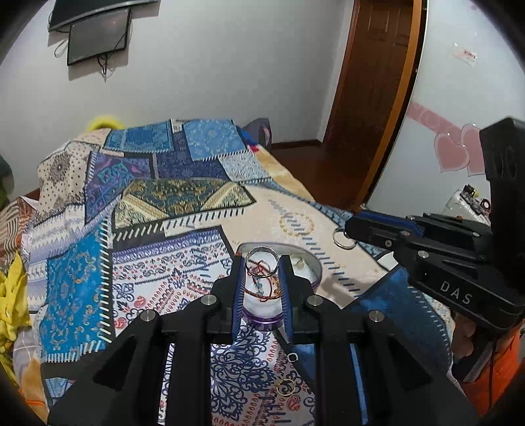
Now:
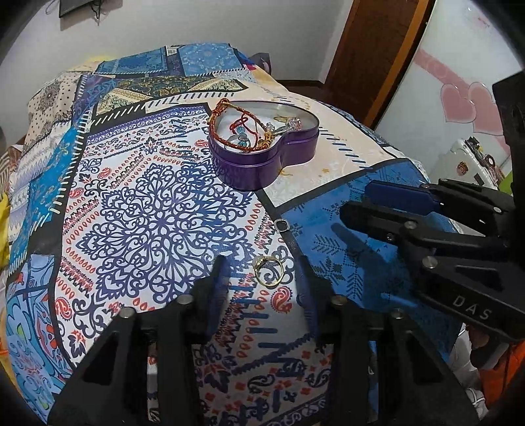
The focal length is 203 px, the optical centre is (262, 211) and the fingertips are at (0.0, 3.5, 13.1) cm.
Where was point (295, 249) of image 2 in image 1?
[302, 371]
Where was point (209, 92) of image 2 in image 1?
[221, 210]
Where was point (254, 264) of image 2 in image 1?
[275, 383]
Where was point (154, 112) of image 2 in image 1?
[173, 236]
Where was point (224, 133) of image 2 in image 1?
[246, 281]
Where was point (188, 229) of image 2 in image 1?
[225, 361]
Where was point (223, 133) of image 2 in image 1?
[245, 281]
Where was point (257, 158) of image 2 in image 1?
[274, 312]
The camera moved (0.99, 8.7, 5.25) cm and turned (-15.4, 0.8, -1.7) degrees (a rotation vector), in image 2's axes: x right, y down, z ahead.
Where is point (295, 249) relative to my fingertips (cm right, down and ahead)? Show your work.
Match in image 1: (302, 371)
Lens distortion: too large to triangulate
Depth ≈ 13.1 cm
Right of the camera ≈ 2.2 cm
Down from the camera ≈ 2.6 cm
From the fingertips = (right, down, depth) - fingertips = (2.2, 2.6, 13.1) - (0.0, 3.5, 13.1) = (2.2, -0.9, 0.0) cm
Between the fingers? maybe
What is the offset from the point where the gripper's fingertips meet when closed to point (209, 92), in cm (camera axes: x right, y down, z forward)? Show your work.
Match in image 1: (221, 210)
Lens distortion: too large to triangulate
Depth ≈ 25.2 cm
Right of the camera ≈ -7.9 cm
Down from the camera ≈ -17.5 cm
From the fingertips = (right, down, depth) - fingertips = (-7.9, -17.5, 25.2) - (0.0, 3.5, 13.1) = (-7.9, -21.0, 12.1) cm
Between the fingers? no
